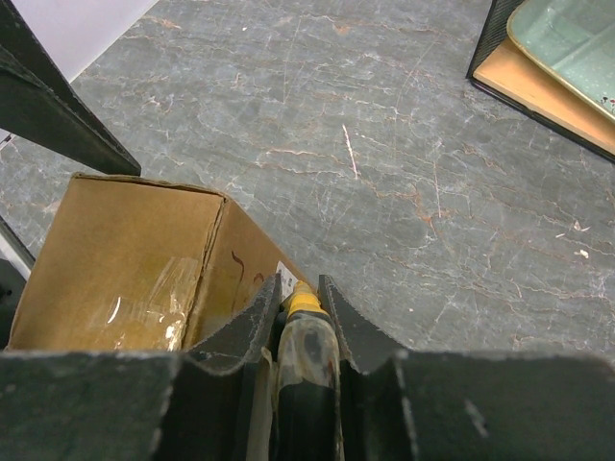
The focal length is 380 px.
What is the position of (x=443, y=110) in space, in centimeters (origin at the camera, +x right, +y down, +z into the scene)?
(14.4, -12.6, 39.0)

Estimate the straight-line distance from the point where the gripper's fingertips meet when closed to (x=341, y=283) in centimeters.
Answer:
20.6

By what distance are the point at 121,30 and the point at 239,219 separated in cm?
52.5

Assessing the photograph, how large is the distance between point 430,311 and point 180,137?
0.332m

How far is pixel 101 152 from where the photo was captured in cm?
14.4

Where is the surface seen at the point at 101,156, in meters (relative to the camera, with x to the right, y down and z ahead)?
(-0.080, -0.030, 0.146)

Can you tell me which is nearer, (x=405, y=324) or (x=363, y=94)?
(x=405, y=324)

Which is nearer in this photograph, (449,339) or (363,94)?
(449,339)

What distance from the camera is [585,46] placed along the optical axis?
354 millimetres

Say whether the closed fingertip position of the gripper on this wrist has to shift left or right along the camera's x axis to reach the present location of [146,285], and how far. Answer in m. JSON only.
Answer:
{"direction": "left", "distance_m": 0.052}

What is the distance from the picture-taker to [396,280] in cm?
34.2

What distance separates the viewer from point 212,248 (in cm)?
12.9

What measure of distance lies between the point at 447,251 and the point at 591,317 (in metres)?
0.123

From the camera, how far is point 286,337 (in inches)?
3.44

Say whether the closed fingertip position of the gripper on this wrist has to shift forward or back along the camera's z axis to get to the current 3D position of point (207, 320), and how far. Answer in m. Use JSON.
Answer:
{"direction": "back", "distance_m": 0.022}

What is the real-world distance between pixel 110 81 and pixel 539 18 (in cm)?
50.5

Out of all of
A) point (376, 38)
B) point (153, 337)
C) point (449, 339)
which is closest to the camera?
point (153, 337)

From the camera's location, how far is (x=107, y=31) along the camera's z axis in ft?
1.736

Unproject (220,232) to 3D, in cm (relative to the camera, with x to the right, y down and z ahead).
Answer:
(-3.0, 0.0, 13.1)

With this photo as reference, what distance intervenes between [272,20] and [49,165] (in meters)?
0.333

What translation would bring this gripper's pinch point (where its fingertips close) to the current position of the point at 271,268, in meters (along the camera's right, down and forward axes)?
(-0.015, -0.003, 0.031)

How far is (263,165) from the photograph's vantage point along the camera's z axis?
406 millimetres

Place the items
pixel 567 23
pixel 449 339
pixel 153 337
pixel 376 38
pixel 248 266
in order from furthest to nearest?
pixel 376 38 → pixel 567 23 → pixel 449 339 → pixel 248 266 → pixel 153 337

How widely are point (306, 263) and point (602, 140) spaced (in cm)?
29.3

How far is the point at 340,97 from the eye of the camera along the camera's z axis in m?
0.418

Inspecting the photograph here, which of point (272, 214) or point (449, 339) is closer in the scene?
point (449, 339)

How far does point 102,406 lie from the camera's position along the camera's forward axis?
3.2cm
